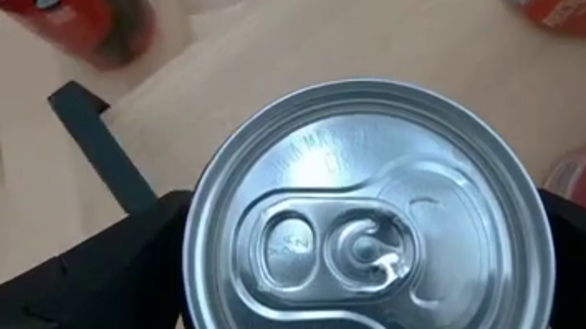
Now determine: pixel (325, 32) or pixel (343, 278), which is farther from the camera?
A) pixel (325, 32) B) pixel (343, 278)
A) pixel (325, 32)

Now determine: pixel (182, 164) or pixel (189, 283), which is farther from the camera?
A) pixel (182, 164) B) pixel (189, 283)
A) pixel (182, 164)

Now determine: pixel (444, 25) or the upright can located at (368, 250), which is farther from the camera?
A) the upright can located at (368, 250) B) pixel (444, 25)
B) pixel (444, 25)

Estimate the camera's range to pixel (499, 217).
A) 0.153 metres B) 0.080 metres
B) 0.080 metres

